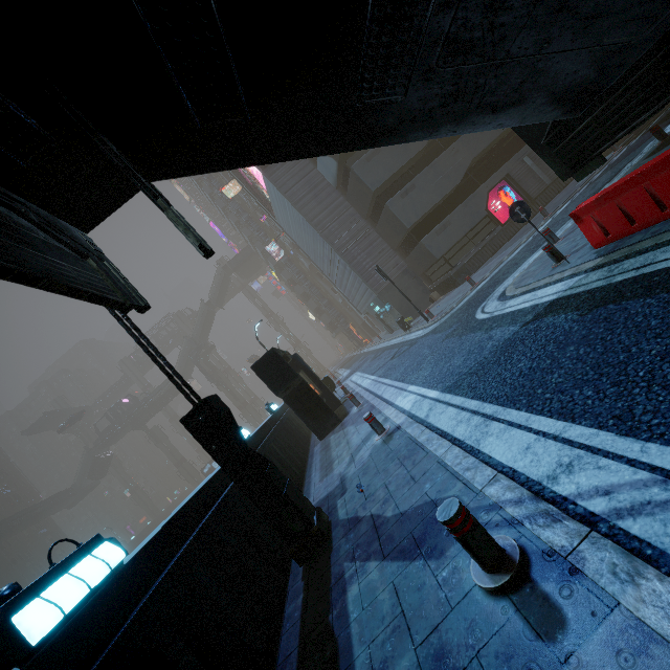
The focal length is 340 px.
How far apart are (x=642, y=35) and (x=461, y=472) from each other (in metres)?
5.04

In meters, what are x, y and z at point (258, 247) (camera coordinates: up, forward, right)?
(13.30, 50.97, -11.71)

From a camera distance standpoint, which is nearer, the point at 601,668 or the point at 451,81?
the point at 601,668

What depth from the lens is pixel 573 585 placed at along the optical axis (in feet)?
7.09

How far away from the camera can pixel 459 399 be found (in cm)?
606

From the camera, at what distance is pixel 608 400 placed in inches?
128

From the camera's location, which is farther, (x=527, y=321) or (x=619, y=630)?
(x=527, y=321)

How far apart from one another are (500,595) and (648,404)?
79.2 inches

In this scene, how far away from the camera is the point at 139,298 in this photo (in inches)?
191

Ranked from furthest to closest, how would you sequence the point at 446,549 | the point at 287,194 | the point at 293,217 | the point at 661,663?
1. the point at 293,217
2. the point at 287,194
3. the point at 446,549
4. the point at 661,663

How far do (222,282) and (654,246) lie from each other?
62037 millimetres

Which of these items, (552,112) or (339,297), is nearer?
(552,112)

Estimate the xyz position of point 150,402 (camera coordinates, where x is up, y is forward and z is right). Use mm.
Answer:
(-11735, 58219, -32111)

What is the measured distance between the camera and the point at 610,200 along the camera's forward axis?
6.11 meters

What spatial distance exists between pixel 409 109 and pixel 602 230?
5216 millimetres

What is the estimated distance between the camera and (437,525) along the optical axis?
367cm

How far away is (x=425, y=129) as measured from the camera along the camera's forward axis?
14.0 ft

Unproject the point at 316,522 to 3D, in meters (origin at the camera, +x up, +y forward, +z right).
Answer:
(-3.02, 5.38, -0.29)

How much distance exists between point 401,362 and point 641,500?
448 inches

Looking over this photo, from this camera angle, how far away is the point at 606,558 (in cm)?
212

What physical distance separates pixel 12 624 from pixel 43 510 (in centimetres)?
6758

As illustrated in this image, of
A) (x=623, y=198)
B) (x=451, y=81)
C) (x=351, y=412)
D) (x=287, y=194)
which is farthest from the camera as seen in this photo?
(x=287, y=194)

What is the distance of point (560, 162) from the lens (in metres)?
5.26
